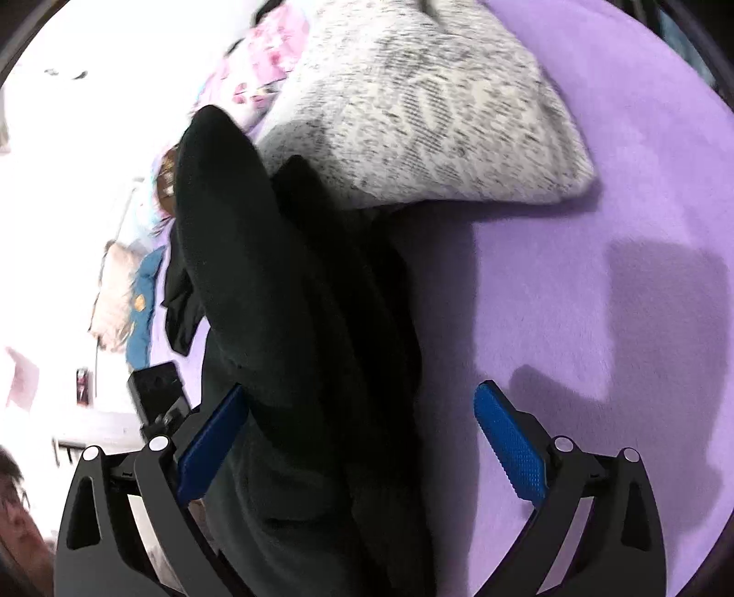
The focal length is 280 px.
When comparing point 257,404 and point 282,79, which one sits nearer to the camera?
point 257,404

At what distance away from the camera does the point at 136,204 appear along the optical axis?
119.0 centimetres

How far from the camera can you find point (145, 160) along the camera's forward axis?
3.754 feet

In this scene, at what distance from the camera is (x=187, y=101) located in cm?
71.4

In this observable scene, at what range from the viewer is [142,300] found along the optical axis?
1.113m

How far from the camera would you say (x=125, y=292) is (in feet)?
4.014

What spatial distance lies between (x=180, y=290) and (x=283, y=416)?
542mm

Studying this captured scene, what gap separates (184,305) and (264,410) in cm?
53.8

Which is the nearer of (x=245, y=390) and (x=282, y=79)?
(x=245, y=390)

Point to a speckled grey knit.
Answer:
(436, 115)

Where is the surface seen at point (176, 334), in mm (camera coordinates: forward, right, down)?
(552, -428, 59)

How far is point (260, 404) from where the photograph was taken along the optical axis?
103 mm

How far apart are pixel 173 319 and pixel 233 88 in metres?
0.588

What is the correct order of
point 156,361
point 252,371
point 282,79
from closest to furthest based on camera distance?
point 252,371 → point 282,79 → point 156,361

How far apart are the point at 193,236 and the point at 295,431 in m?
0.087

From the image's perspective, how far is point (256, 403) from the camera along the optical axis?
10.3cm

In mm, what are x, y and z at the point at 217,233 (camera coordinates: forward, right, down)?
(92, -53, -28)

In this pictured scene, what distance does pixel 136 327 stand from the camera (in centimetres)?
107.5
